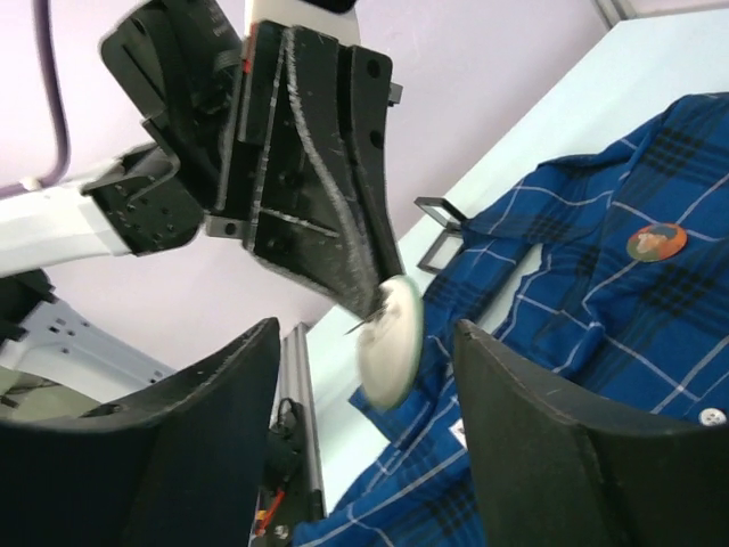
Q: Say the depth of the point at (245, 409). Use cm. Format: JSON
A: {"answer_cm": 9.7}
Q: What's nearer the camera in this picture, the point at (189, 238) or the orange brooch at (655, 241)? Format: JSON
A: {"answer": "point at (189, 238)"}
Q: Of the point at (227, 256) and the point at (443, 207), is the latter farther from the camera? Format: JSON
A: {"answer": false}
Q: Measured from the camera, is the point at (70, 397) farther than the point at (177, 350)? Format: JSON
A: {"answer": false}
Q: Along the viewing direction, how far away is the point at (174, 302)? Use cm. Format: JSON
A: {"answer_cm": 75.8}
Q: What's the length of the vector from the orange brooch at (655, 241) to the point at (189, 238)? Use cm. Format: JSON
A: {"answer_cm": 35.6}
